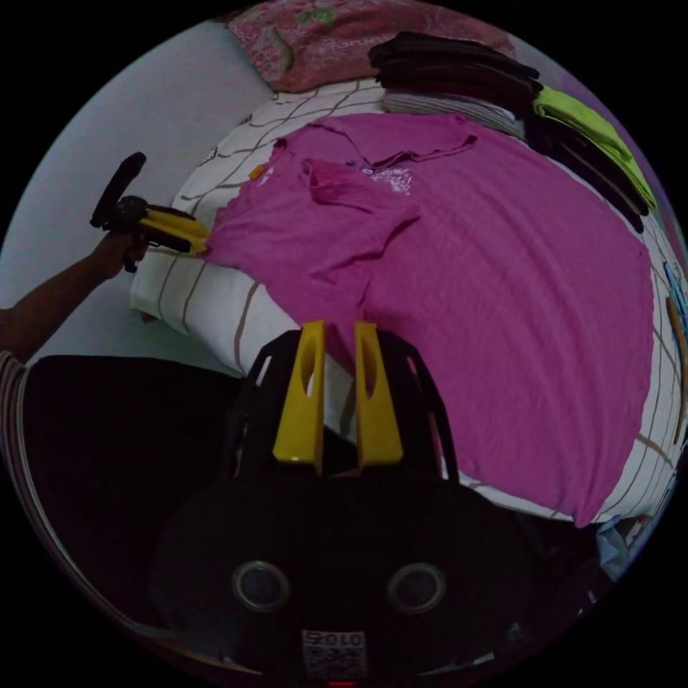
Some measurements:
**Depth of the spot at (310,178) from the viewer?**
~29.4 centimetres

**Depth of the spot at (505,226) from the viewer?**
~20.7 centimetres

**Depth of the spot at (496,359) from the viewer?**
~20.6 centimetres

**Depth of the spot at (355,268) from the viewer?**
~26.6 centimetres

